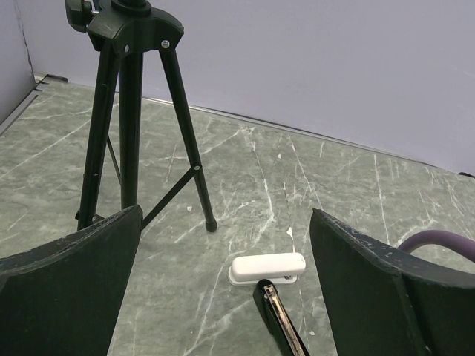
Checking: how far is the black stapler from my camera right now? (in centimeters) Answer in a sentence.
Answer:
The camera is separated from the black stapler by 36.3 centimetres.
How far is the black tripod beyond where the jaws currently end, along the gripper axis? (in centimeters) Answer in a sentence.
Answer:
In the gripper's forward direction, the gap from the tips to the black tripod measures 11.3 centimetres.
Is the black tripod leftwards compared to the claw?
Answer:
Yes
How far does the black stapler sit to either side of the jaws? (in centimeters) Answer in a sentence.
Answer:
In the left-right direction, the black stapler is displaced from the claw by 6.2 centimetres right.
